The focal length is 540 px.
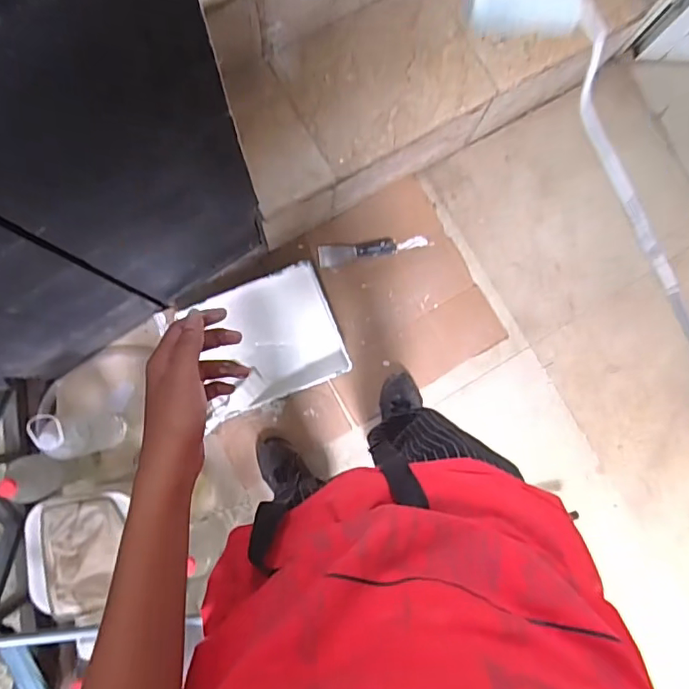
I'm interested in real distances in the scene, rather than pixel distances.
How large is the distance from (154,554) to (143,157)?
1.631 ft

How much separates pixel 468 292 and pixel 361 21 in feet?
2.12

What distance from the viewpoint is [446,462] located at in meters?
0.50

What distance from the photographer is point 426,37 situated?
44.37 inches

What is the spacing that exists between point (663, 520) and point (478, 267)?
80.8cm

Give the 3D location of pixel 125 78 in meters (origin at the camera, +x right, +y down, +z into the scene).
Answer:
(-0.216, -0.262, 0.537)

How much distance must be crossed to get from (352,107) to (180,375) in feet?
2.96

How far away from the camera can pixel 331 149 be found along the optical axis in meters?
1.12

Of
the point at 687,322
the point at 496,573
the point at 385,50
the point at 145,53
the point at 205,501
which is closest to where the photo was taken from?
the point at 496,573

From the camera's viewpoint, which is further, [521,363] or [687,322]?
[521,363]

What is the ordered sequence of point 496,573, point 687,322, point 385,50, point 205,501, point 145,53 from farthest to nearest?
1. point 205,501
2. point 385,50
3. point 145,53
4. point 687,322
5. point 496,573

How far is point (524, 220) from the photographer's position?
1390 millimetres

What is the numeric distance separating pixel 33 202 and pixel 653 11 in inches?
51.95

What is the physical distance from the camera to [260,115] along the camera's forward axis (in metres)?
1.11

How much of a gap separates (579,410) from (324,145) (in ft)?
2.92

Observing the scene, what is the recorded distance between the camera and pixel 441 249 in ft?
4.44

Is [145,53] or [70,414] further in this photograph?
[70,414]

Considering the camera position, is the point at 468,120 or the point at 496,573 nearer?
the point at 496,573

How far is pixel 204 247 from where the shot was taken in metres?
1.11

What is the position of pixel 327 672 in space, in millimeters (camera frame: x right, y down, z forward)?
(-8, 157, 261)

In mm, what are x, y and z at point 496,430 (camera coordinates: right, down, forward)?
(387, 219, 1388)

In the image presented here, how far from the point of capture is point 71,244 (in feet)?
2.47

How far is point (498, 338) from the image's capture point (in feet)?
4.47
